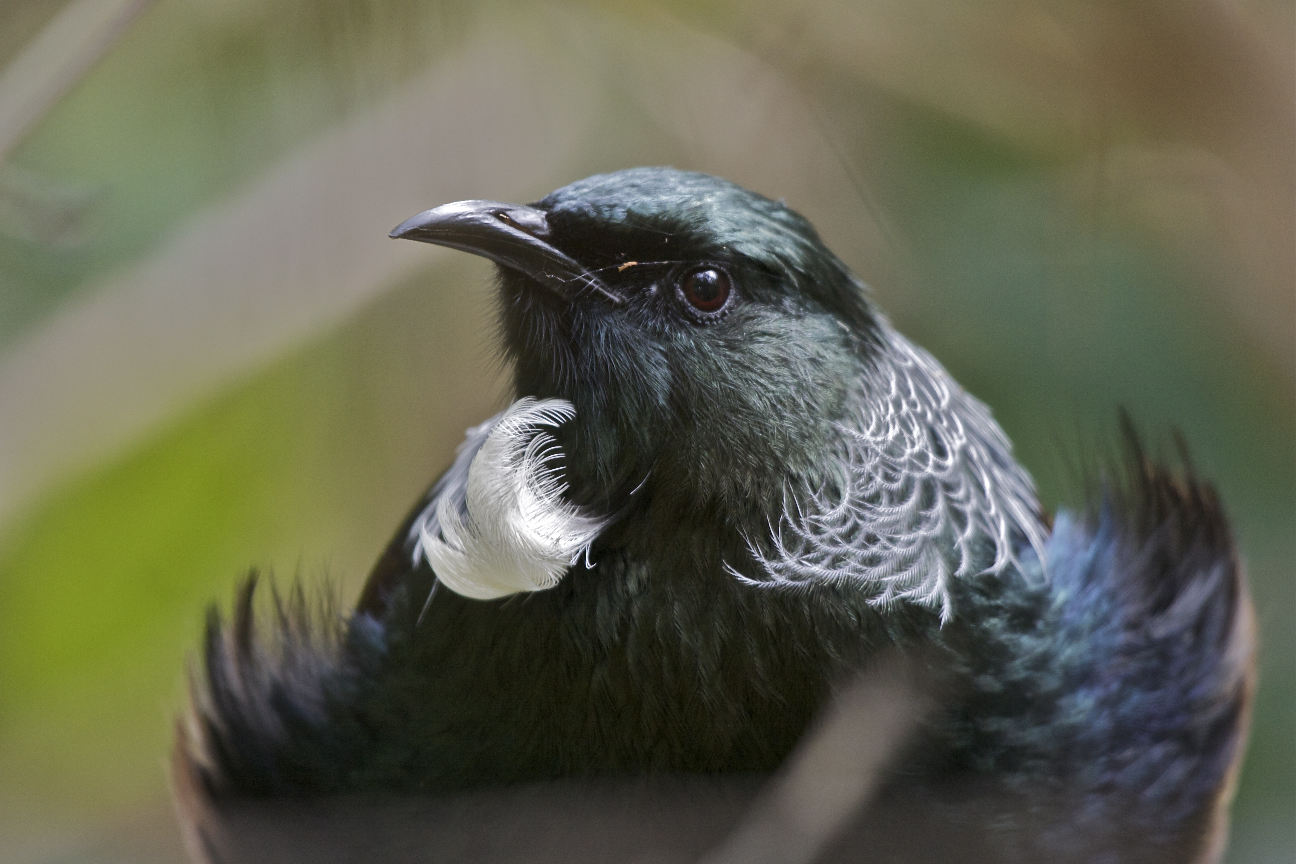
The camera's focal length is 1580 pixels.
Tell me the distance from the camera to the bird seen at (732, 580).
[a] 22.8 inches
[b] 41.3 inches
[c] 12.6 inches
[d] 7.0 inches
-> [d] 7.0 inches
